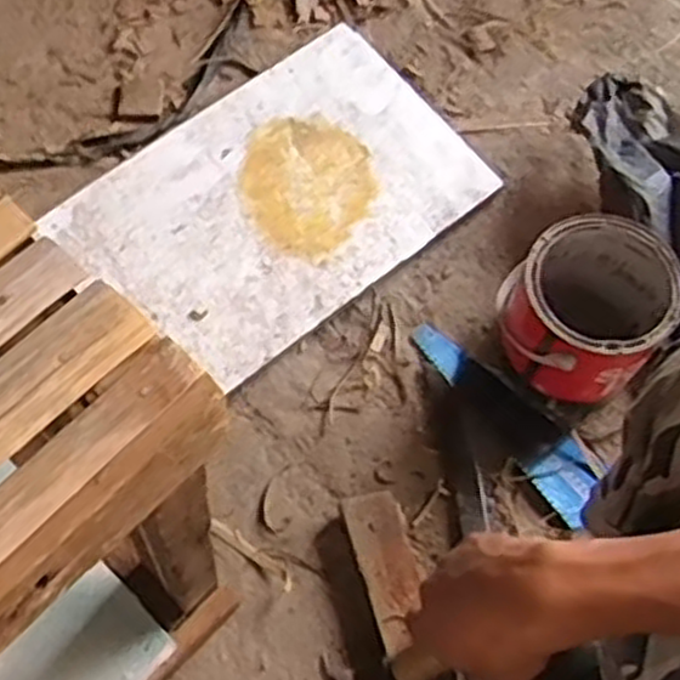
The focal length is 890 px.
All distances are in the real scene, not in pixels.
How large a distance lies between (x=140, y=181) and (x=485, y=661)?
2.354ft

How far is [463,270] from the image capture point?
105.8cm

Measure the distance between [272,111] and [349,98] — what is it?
0.096 m

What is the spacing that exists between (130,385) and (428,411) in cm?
63.3

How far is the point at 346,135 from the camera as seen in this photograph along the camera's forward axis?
3.557ft

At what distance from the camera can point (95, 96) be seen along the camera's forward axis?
1.094 meters

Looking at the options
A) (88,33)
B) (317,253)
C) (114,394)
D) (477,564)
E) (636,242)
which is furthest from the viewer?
(88,33)

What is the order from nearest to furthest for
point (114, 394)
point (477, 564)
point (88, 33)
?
point (114, 394) < point (477, 564) < point (88, 33)

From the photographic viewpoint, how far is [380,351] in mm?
1009

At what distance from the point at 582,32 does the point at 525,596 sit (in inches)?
38.50

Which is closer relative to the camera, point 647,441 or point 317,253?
point 647,441

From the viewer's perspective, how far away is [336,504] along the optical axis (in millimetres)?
914

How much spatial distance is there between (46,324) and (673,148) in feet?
2.846

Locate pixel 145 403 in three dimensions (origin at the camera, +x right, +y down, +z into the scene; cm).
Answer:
(-8.3, 2.7, 37.1)

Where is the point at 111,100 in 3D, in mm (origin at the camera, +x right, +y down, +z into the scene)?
(-282, -295, 1095)

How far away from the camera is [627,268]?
97.4 cm

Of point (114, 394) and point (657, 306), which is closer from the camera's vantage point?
point (114, 394)

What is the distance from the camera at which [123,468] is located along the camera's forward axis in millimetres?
365

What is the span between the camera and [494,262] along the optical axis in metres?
1.066

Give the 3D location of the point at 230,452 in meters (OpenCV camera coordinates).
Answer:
(-0.117, 0.120, 0.938)

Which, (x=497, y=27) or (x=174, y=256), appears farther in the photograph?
(x=497, y=27)

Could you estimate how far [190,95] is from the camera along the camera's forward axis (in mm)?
1123

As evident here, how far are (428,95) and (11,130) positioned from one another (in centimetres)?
52.2
